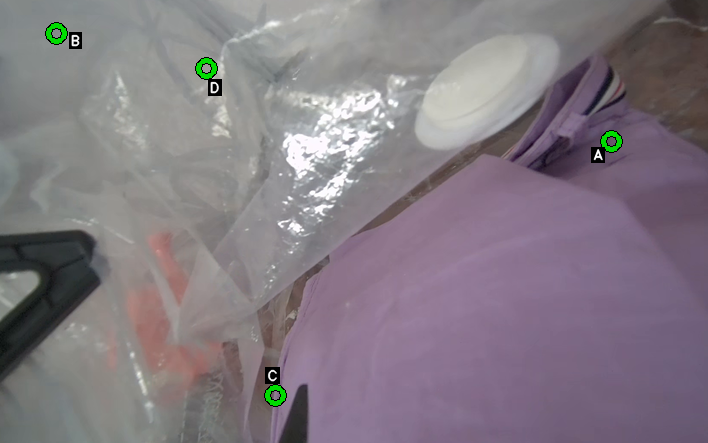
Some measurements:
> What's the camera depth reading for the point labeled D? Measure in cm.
about 57.0 cm
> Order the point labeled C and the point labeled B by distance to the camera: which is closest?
the point labeled C
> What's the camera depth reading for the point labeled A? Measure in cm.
about 19.1 cm
